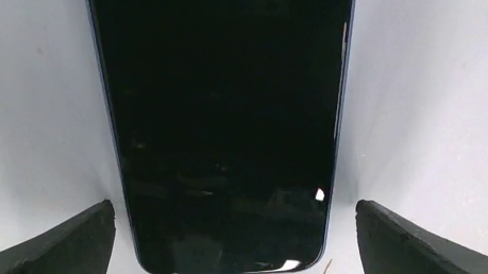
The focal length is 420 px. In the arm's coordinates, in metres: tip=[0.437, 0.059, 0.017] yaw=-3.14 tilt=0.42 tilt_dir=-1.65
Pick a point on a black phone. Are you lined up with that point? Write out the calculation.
Black phone: pixel (222, 2)
Going straight down, the gripper lands at: (234, 213)
Error right in the image ≈ -0.002 m
Error up in the image ≈ 0.072 m
Image right, in the arm's axes = (cos(yaw), sin(yaw)) = (cos(-3.14), sin(-3.14)) = (-1.000, -0.002)
Image up, in the arm's axes = (-sin(yaw), cos(yaw)) = (0.002, -1.000)
Move = error right · image right + error up · image up = -0.002 · (-1.000, -0.002) + 0.072 · (0.002, -1.000) = (0.002, -0.072) m
Goal = tip + move = (0.437, 0.059) + (0.002, -0.072) = (0.439, -0.013) m
Distance to move = √(0.002² + (-0.072)²) = 0.072 m
Lined up (within 0.02 m)? 0.072 ≥ 0.02, so no
